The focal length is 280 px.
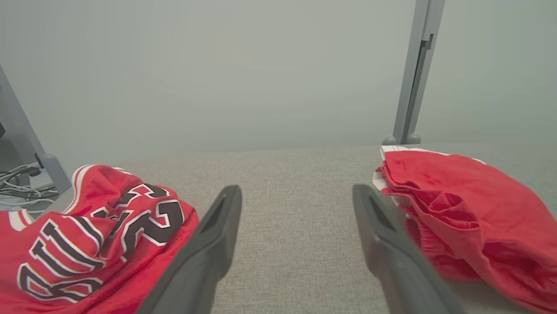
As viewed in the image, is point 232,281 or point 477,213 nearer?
point 477,213

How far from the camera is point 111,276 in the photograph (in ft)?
0.766

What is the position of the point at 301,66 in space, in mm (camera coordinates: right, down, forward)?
(58, -217, 689)

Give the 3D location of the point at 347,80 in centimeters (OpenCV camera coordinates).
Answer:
(17.4, -19.2, 70.2)

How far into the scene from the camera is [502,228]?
8.18 inches

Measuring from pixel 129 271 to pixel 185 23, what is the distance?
1.864 feet

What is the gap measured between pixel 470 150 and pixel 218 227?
497 mm

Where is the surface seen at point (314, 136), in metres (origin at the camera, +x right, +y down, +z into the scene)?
(0.101, -0.055, 0.783)

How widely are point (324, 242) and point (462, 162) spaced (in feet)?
0.557

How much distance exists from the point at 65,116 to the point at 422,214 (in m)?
0.866

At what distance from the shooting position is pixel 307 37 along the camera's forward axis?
2.152ft

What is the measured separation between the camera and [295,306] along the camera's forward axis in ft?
0.751

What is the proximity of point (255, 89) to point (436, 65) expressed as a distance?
1.510 ft

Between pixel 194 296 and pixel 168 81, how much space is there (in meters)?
0.721

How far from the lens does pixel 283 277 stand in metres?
0.253

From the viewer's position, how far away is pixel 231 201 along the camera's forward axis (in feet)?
0.311

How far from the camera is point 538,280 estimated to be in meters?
0.185

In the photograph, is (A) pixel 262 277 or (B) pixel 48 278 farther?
(A) pixel 262 277

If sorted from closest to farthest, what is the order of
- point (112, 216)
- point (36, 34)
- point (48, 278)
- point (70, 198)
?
1. point (48, 278)
2. point (112, 216)
3. point (70, 198)
4. point (36, 34)

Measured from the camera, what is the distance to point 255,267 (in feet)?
0.873

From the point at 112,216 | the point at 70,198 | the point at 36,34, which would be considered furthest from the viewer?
the point at 36,34

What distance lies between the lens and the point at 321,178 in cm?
39.1

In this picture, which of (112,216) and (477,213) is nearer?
(477,213)
